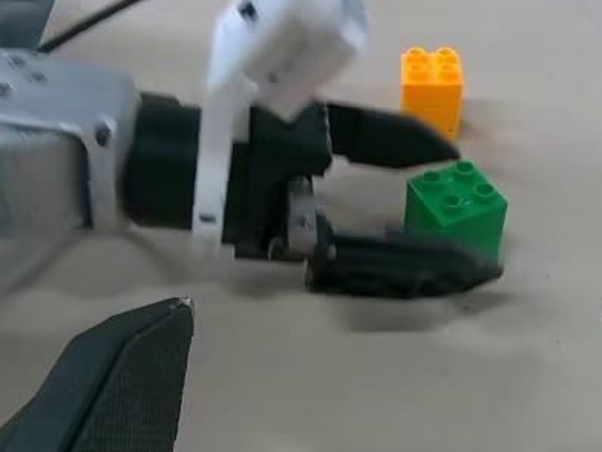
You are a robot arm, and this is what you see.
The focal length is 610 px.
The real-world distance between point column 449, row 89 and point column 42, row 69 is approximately 182 millimetres.
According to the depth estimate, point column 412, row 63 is 303 millimetres from the camera.
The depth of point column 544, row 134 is 318 millimetres.
